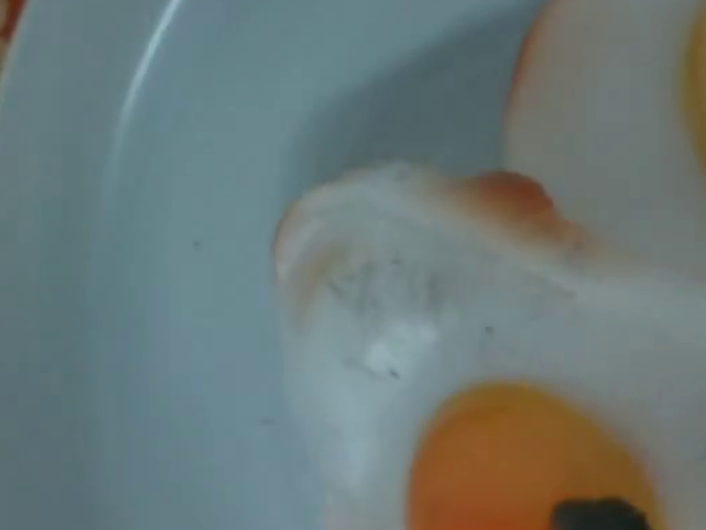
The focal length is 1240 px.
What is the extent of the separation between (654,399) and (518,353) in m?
0.016

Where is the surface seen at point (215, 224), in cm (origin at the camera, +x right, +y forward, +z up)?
(-2.0, 18.1, 0.6)

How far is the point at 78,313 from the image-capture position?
189 mm

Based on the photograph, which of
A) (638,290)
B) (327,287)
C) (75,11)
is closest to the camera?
(638,290)

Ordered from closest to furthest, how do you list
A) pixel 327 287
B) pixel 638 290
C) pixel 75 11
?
1. pixel 638 290
2. pixel 327 287
3. pixel 75 11

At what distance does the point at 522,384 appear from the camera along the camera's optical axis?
0.451 feet

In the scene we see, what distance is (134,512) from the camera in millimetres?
189

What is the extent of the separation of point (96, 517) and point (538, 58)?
9.8 cm

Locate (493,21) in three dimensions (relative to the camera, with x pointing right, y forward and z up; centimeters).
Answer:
(1.7, 15.6, 3.0)

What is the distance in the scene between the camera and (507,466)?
5.46 inches

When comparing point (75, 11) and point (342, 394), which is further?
point (75, 11)

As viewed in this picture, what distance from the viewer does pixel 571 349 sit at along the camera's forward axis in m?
0.134

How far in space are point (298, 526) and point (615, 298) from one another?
0.224ft

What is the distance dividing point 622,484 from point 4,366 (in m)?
0.099

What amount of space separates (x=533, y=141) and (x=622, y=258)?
1.9 centimetres

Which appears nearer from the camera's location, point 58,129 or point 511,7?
point 511,7

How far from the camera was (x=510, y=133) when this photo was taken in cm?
14.5

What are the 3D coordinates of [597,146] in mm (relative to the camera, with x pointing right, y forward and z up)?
(27, 140, 13)

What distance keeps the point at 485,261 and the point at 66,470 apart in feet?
0.276

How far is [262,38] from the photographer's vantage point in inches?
6.86

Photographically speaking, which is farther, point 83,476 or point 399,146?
point 83,476

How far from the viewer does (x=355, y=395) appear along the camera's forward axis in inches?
6.03

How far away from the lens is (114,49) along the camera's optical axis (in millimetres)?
180
